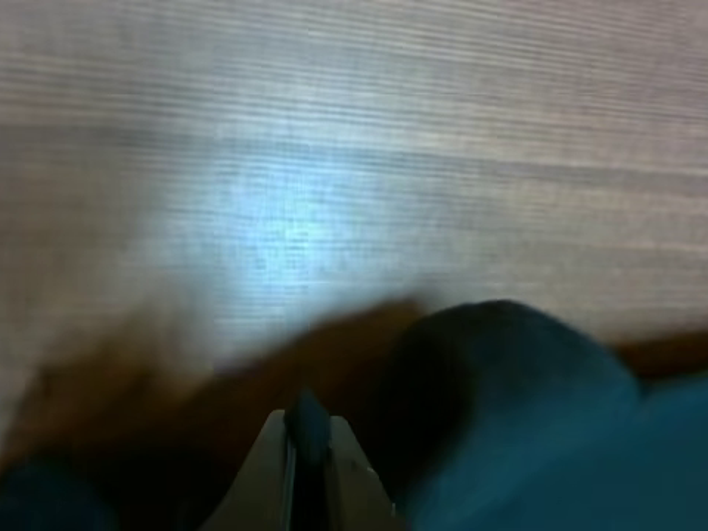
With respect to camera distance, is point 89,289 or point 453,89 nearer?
point 89,289

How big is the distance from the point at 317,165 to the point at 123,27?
0.291ft

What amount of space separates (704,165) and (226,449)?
0.29m

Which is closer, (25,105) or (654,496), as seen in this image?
(25,105)

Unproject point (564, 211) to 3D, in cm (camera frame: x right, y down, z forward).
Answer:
(10.3, -2.7, 24.5)

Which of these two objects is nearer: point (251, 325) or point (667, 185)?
point (251, 325)

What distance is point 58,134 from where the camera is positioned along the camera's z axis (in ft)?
0.53

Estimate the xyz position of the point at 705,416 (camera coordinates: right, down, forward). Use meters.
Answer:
(0.189, 0.082, 0.275)

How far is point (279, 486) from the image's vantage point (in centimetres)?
6.4

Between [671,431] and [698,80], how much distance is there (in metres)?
0.19

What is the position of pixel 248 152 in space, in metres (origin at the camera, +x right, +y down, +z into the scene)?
(-0.042, -0.045, 0.188)

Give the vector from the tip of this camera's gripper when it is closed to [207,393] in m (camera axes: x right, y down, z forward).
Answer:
(-0.050, 0.018, 0.094)

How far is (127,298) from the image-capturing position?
17.6 centimetres

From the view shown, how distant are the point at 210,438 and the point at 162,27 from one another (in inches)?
6.36

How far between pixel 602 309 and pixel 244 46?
0.707 feet

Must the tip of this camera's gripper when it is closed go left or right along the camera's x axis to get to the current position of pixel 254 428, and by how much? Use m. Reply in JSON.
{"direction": "left", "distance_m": 0.032}

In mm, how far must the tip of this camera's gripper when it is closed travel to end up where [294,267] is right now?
110

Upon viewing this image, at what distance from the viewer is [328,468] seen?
0.07 metres

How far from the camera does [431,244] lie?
22.0 centimetres

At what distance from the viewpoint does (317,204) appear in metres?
0.20

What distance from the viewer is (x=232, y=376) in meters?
0.19

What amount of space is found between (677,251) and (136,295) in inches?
10.89

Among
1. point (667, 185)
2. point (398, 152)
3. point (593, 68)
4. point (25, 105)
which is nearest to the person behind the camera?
point (25, 105)

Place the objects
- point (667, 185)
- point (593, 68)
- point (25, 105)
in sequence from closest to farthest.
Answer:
point (25, 105), point (593, 68), point (667, 185)

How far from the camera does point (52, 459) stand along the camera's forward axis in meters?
0.17

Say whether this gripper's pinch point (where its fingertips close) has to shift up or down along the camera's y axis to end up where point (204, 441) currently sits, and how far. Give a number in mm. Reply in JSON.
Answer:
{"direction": "down", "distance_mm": 38}

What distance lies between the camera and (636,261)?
0.27 meters
